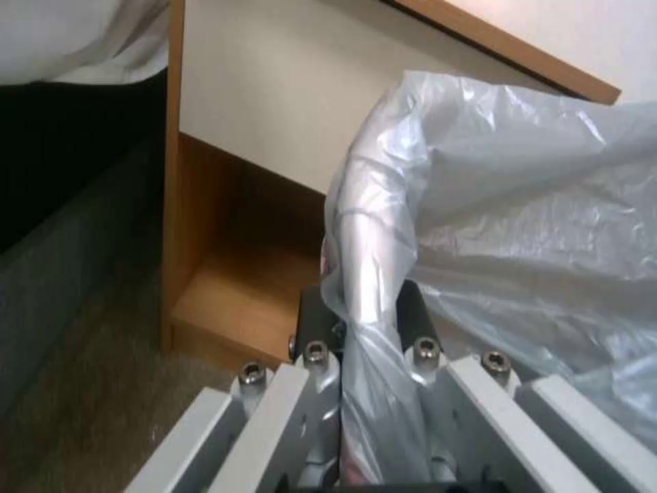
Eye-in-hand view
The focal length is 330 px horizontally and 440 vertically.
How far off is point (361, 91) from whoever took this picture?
Approx. 316 millimetres.
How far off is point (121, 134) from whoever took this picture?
Approx. 433 millimetres.
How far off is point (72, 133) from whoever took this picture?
Approx. 342 millimetres.
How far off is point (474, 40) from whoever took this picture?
Approx. 279 millimetres.
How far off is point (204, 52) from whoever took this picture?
Approx. 320 millimetres.
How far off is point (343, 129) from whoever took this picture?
Approx. 332 millimetres.
